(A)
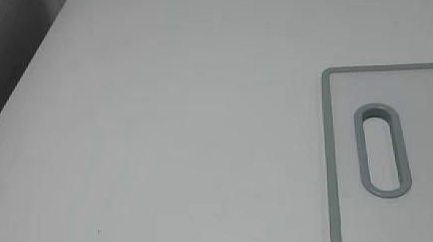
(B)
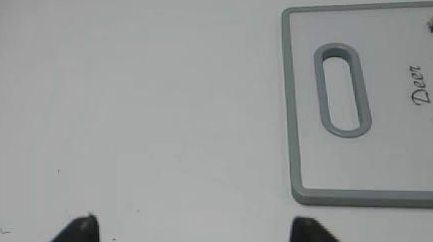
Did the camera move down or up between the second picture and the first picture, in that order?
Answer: up
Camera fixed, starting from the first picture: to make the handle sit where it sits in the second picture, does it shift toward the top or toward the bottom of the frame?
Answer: toward the top
